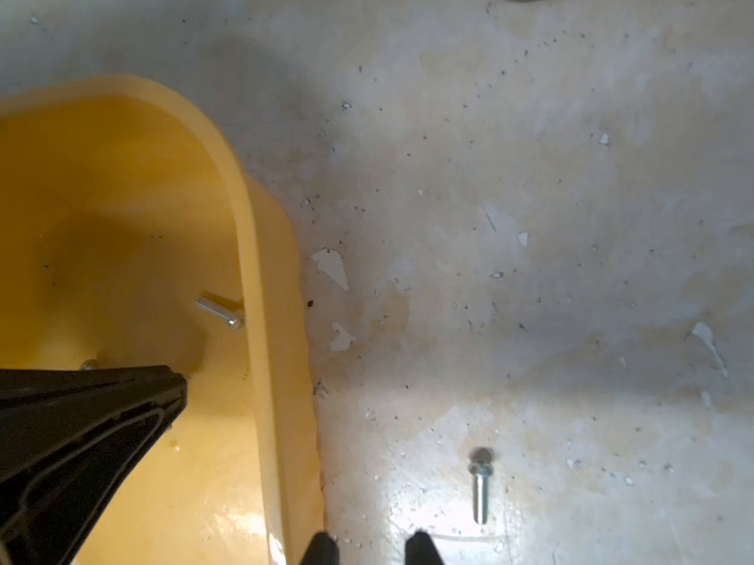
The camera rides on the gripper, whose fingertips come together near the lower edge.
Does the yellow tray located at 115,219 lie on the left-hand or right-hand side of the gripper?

Left.

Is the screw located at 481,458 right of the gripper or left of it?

Right.

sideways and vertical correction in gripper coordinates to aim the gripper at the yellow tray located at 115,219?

10.9 cm to the left, then 4.4 cm up.

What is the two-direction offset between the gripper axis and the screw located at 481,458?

5.3 cm to the right, then 3.0 cm down.

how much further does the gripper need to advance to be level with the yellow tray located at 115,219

12.6 cm.

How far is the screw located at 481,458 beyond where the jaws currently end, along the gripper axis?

6.3 cm.

